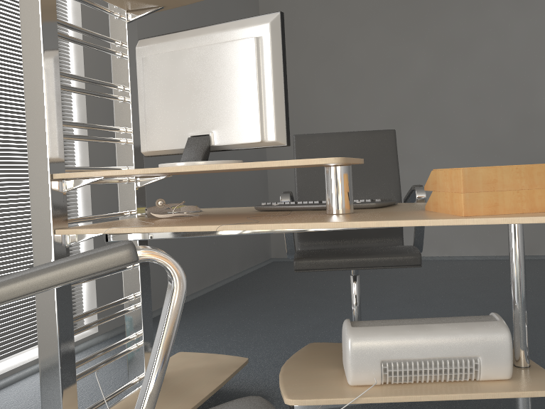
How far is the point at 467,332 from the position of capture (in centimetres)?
166

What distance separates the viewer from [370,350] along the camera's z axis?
5.44ft

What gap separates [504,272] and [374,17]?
2670mm

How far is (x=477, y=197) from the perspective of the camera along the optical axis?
1.49 metres

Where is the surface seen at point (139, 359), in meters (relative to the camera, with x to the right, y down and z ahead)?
(-0.47, 0.55, 2.27)

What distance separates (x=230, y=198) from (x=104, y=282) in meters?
2.01

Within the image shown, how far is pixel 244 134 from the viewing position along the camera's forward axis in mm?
1762

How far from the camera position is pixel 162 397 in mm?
2116

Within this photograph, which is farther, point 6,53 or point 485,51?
point 485,51

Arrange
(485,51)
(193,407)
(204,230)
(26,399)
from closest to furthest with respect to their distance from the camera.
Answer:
(204,230)
(193,407)
(26,399)
(485,51)

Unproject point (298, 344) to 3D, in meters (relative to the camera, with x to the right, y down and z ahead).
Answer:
(0.13, 0.71, 3.20)

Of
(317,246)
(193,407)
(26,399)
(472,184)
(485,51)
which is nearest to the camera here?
(472,184)

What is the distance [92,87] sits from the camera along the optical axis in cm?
350

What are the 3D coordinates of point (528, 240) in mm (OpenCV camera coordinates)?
(2309, 320, 5677)

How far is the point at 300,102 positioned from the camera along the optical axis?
6.25 m

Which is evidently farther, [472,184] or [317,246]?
[317,246]

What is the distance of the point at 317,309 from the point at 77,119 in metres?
1.85

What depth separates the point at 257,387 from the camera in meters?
2.58

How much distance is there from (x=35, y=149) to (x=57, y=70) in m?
0.24

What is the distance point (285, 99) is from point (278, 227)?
388 mm

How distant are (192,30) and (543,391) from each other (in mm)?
1381

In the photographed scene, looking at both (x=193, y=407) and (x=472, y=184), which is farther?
(x=193, y=407)

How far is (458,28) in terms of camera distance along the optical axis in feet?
18.9
